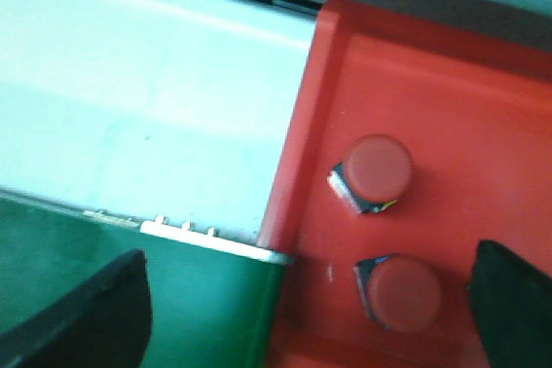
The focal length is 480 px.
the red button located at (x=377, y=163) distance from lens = 25.2 cm
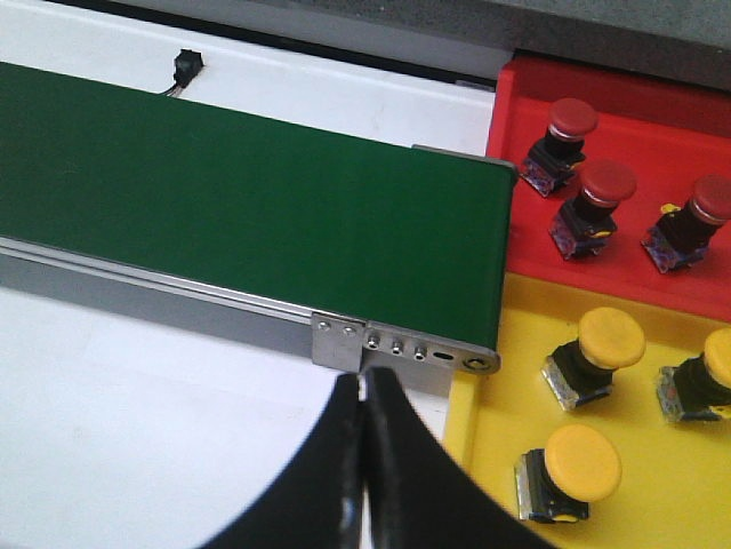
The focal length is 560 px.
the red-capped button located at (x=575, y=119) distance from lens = 42.7 cm
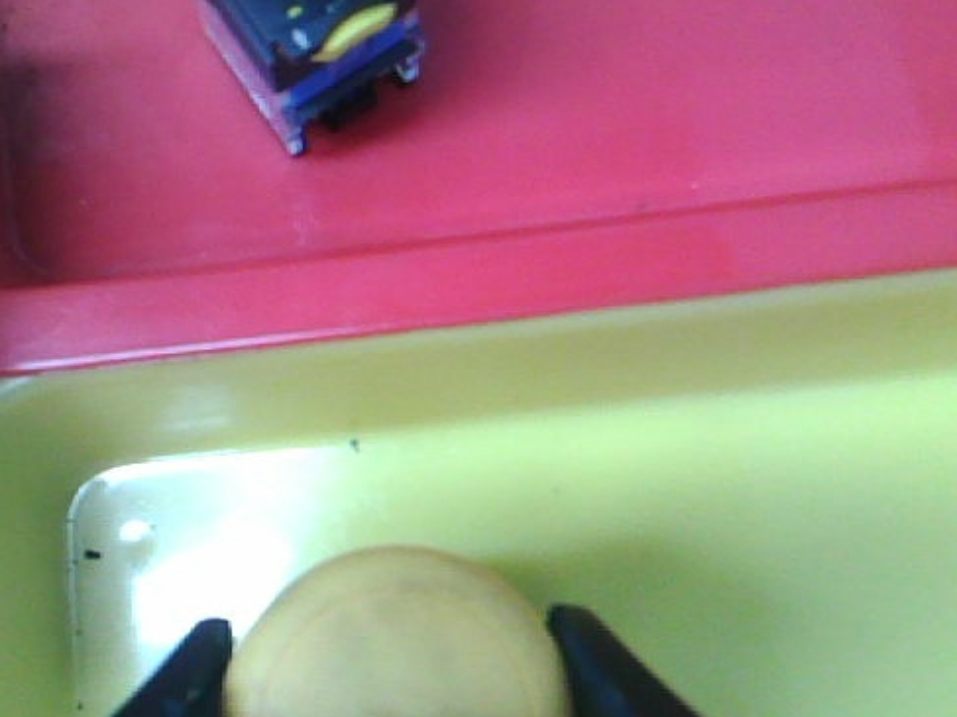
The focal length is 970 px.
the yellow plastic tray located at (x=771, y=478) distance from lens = 18.3 cm
